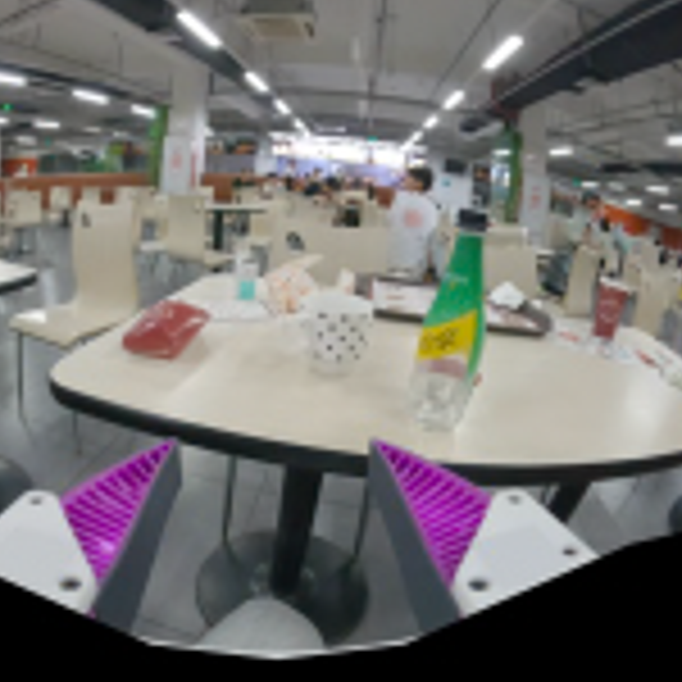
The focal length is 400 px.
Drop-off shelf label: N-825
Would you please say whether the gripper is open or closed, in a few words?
The gripper is open.
Of the spot at 6,434 and the table @ 566,411, which is a longer way from the camera? Format: JSON
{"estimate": "spot at 6,434"}
What is the depth value of the spot at 566,420? [m] Format: JSON
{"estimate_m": 0.42}
Is the spot at 475,147 more distant from the camera than 16 meters? Format: JSON
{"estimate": false}
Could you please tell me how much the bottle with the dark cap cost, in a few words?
Sorry, the photo can't show that.
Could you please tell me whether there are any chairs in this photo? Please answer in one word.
Yes
Need the closer of the spot at 25,411 and the spot at 161,65 to the camera. Format: JSON
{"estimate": "spot at 25,411"}
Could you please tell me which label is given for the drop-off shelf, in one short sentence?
The drop-off shelf label is N-825.
